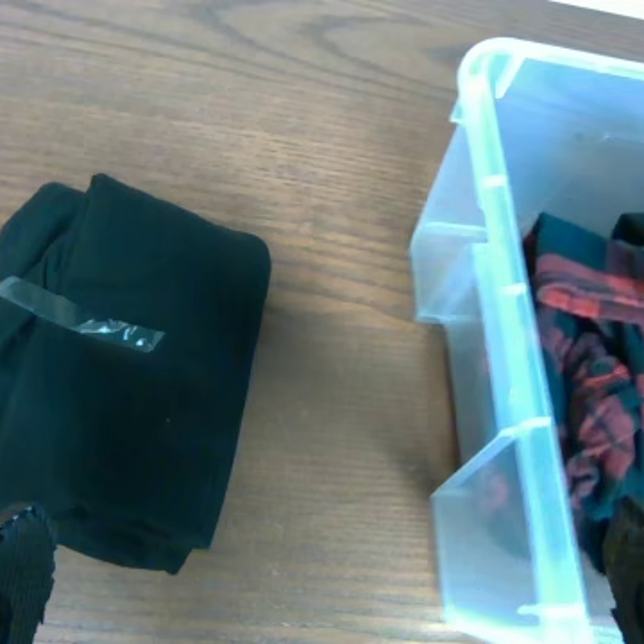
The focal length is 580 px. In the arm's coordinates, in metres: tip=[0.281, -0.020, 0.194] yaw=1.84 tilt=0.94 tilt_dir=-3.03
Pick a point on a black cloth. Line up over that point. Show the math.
Black cloth: at (76, 423)
Where the gripper would land: (223, 586)
Error right in the picture ≈ -0.071 m
Error up in the picture ≈ 0.060 m
Picture right, in the arm's axes = (cos(yaw), sin(yaw)) = (cos(1.84), sin(1.84)) = (-0.266, 0.964)
Picture up, in the arm's axes = (-sin(yaw), cos(yaw)) = (-0.964, -0.266)
Move = error right * picture right + error up * picture up = -0.071 * (-0.266, 0.964) + 0.060 * (-0.964, -0.266) = (-0.039, -0.084) m
New position = tip + move = (0.281, -0.020) + (-0.039, -0.084) = (0.242, -0.104) m
Distance to move = sqrt((-0.039)^2 + (-0.084)^2) = 0.093 m
Lined up before the move (within 0.02 m)? 0.093 >= 0.02, so no
